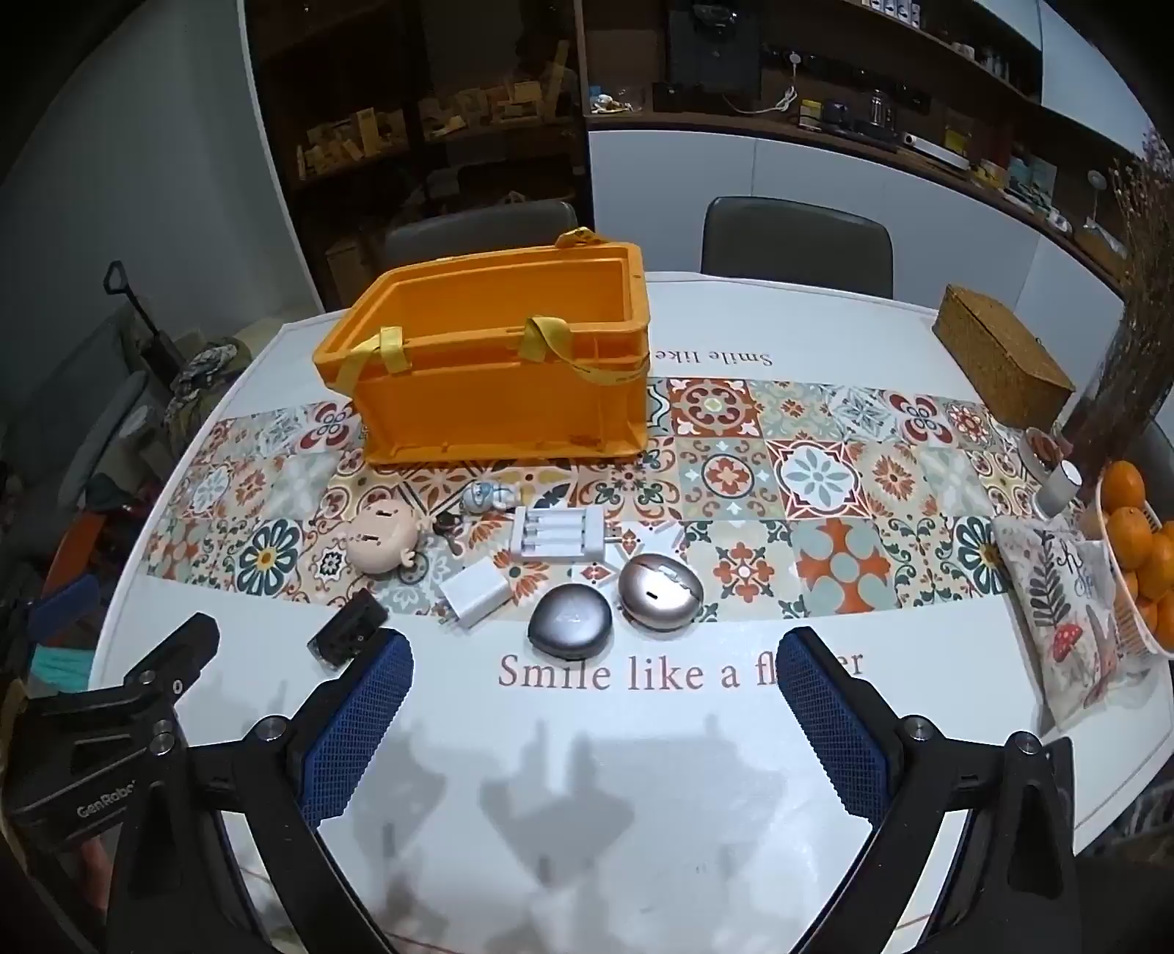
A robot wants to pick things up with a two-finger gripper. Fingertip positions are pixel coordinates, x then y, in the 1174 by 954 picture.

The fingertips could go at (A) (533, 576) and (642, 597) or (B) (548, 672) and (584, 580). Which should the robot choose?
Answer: B

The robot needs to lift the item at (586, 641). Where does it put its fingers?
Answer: [[553, 678], [587, 578]]

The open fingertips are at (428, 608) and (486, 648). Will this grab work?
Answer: No

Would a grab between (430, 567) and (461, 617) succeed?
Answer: No

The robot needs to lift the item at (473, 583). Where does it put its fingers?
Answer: [[433, 578], [508, 635]]

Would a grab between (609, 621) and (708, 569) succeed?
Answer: No

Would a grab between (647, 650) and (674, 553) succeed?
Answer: Yes

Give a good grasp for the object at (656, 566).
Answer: [[608, 573], [715, 616]]

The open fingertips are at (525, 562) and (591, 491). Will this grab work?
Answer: No

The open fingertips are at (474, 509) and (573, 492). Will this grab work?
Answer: No

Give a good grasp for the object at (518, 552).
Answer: [[506, 545], [611, 523]]

